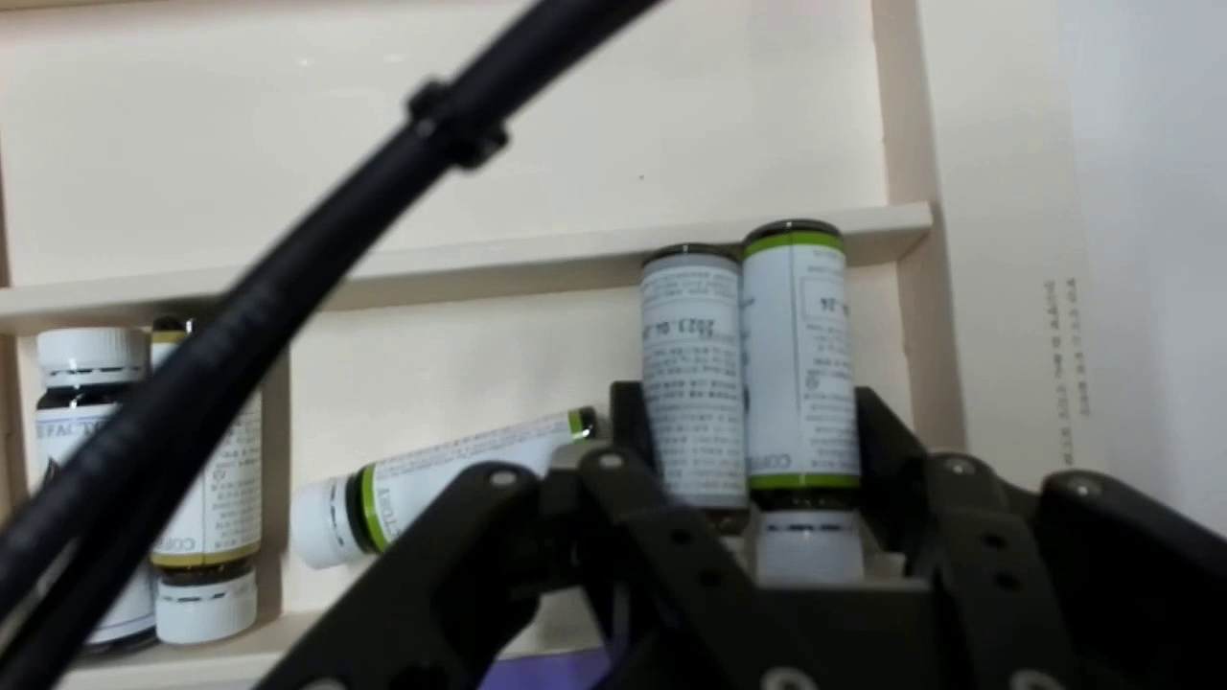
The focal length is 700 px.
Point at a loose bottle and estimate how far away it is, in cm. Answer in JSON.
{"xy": [417, 483], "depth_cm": 17.8}
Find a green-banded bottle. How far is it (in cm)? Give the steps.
Position in the image: (801, 356)
Endpoints: (747, 405), (854, 399)
Apparent span = √((854 − 747)² + (405 − 399)²) = 107 px
True span ≈ 2.4 cm
Depth = focal length × true span ÷ apparent span = 700 × 2.4 ÷ 107 = 15.7 cm
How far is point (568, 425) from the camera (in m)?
0.18
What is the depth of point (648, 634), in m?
0.09
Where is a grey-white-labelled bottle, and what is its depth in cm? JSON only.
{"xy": [691, 373], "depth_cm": 15.9}
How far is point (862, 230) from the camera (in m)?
0.18
